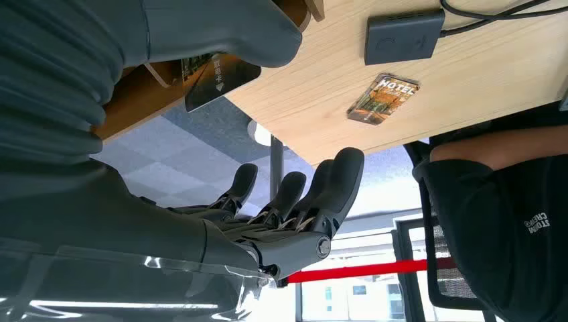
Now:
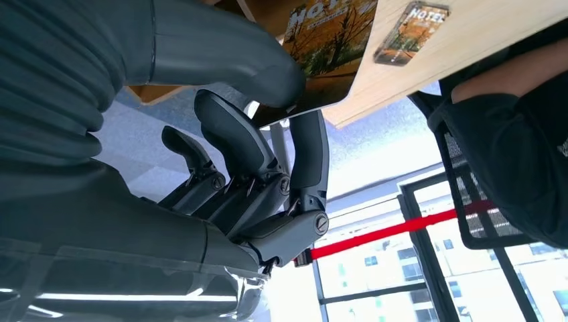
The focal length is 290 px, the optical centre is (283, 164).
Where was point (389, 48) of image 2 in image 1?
[361, 108]
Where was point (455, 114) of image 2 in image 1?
[430, 173]
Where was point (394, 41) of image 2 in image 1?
[366, 103]
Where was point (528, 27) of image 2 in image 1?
[496, 109]
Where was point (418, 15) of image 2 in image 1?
[388, 85]
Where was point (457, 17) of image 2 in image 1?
[427, 91]
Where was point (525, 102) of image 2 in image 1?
[500, 174]
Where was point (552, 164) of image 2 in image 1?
[512, 240]
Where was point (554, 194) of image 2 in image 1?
[510, 270]
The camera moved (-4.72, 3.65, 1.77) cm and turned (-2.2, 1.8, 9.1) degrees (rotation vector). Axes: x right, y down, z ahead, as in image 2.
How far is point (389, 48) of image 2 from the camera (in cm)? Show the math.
Same point in image 1: (361, 108)
Lens distortion: small
Corrected for the turn = (361, 108) rotated by (2.2, -1.8, -9.1) degrees = (341, 86)
Parallax in x = 341 − 389 = -48 px
Pixels from centre = 341 − 283 = 58 px
Depth = (focal length × move right − pixels from centre × move ahead) ÷ parallax = (290 × (-4.72) − 58 × 1.77) ÷ (-48) = (-1368.8 − 102.66) ÷ (-48) = -1471.46 ÷ (-48) = 30.7 cm
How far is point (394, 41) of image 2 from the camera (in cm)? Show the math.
Same point in image 1: (366, 103)
Lens distortion: small
Corrected for the turn = (366, 103) rotated by (2.2, -1.8, -9.1) degrees = (345, 80)
Parallax in x = 345 − 394 = -49 px
Pixels from centre = 345 − 283 = 62 px
Depth = (focal length × move right − pixels from centre × move ahead) ÷ parallax = (290 × (-4.72) − 62 × 1.77) ÷ (-49) = (-1368.8 − 109.74) ÷ (-49) = -1478.54 ÷ (-49) = 30.2 cm
